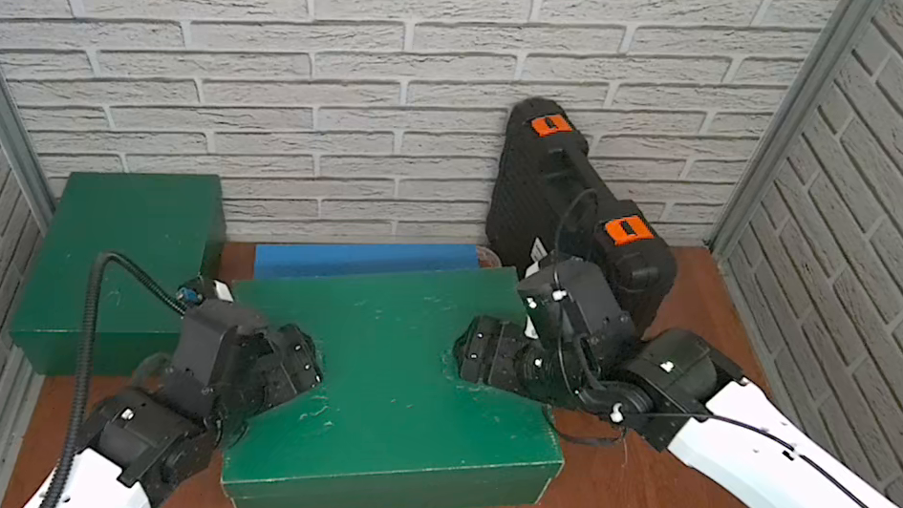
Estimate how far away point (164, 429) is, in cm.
51.0
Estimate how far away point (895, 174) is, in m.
0.867
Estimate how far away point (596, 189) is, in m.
0.911
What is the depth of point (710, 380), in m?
0.510
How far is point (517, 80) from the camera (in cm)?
103.5
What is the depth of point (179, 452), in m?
0.509
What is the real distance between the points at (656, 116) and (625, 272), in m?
0.401
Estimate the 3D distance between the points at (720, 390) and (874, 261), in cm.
59.3
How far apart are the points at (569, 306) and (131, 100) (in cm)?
79.3
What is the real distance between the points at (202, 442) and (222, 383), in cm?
5.2
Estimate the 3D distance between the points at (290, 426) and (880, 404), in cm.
76.8
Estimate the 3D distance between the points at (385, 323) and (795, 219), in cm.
72.5
